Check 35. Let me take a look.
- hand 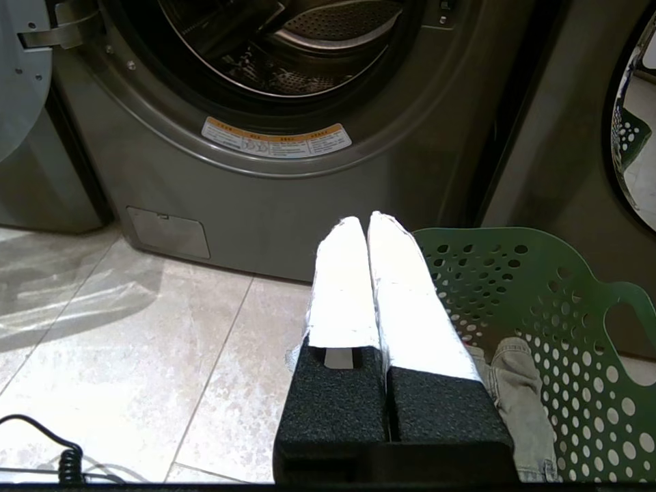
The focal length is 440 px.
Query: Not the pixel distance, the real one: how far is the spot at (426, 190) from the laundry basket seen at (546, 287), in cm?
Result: Approximately 23.7 cm
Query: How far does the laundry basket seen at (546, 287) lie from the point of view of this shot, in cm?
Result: Approximately 67.6 cm
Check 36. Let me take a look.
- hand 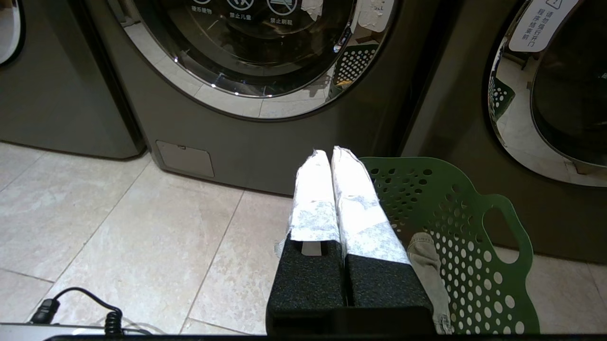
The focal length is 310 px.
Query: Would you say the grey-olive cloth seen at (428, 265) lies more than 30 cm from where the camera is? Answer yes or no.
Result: Yes
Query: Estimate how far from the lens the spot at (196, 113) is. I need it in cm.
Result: Approximately 76.3 cm
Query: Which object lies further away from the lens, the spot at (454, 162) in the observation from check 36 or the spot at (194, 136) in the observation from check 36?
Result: The spot at (194, 136) in the observation from check 36
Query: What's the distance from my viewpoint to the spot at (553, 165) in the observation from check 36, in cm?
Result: Approximately 62.4 cm
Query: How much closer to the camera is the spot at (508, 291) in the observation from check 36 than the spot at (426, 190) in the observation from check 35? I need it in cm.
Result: 21.8 cm
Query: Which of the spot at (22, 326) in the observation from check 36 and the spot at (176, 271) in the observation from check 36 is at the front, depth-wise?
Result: The spot at (22, 326) in the observation from check 36
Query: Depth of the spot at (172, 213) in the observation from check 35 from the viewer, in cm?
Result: Approximately 85.8 cm
